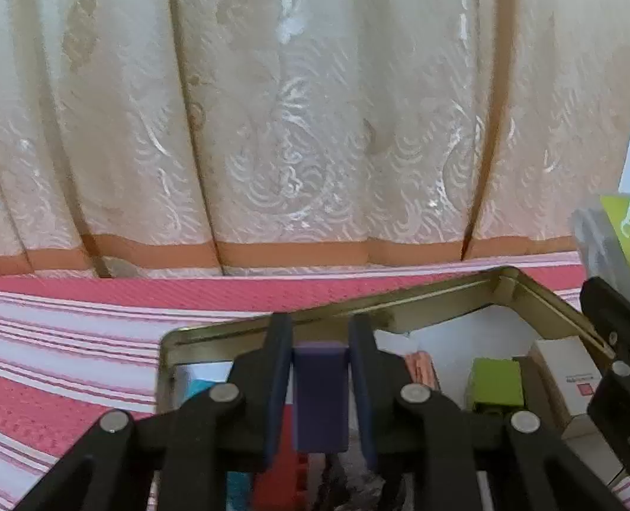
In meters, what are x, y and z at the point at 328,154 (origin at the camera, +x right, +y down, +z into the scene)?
(0.012, -0.091, 0.317)

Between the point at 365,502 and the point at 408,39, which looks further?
the point at 408,39

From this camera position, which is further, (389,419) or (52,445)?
(52,445)

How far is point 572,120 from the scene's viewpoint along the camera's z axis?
310 mm

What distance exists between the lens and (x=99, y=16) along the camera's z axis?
0.222 metres

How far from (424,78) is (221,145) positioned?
197mm

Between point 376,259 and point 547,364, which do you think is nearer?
point 547,364

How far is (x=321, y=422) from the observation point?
111 millimetres

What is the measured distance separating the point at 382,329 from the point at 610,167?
37.6cm

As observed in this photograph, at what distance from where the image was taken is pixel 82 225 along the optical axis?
0.347 metres

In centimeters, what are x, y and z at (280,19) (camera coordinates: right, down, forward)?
(-2.9, -19.4, 25.1)

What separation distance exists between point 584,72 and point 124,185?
1.651 ft

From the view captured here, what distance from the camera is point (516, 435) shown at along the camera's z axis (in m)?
0.063

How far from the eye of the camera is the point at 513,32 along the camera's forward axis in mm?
250

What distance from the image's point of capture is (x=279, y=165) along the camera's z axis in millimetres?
321

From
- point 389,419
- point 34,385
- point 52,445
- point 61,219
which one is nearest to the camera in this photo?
point 389,419

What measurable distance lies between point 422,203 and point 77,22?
15.77 inches

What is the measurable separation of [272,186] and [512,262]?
0.293 metres

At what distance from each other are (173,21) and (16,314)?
0.334 m

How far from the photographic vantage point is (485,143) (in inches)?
12.84

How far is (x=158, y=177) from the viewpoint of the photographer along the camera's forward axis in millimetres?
309

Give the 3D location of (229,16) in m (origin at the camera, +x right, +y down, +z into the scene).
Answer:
(-0.074, -0.201, 0.252)

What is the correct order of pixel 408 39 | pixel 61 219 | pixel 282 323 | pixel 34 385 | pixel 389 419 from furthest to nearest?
pixel 61 219 > pixel 408 39 > pixel 34 385 > pixel 282 323 > pixel 389 419
